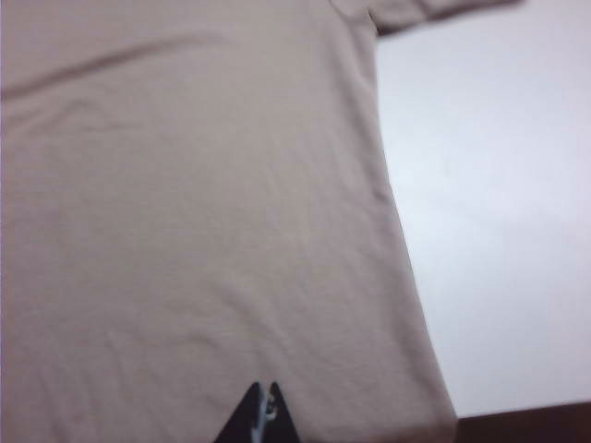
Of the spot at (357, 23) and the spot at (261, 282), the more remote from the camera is the spot at (357, 23).
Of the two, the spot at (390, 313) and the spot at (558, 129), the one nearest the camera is the spot at (390, 313).
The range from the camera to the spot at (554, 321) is 245 millimeters.
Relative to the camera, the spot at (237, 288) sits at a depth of 279 millimeters.
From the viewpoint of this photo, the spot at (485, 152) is 312 millimeters away.
